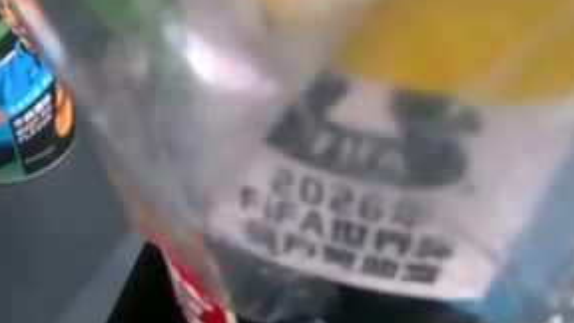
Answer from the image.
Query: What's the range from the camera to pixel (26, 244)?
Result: 0.29 m.
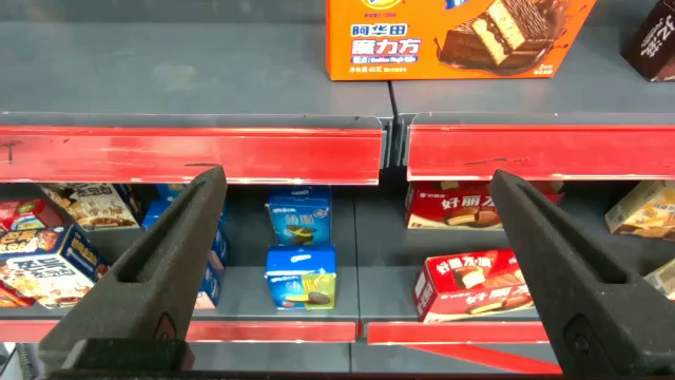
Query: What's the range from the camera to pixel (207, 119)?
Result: 0.24 m.
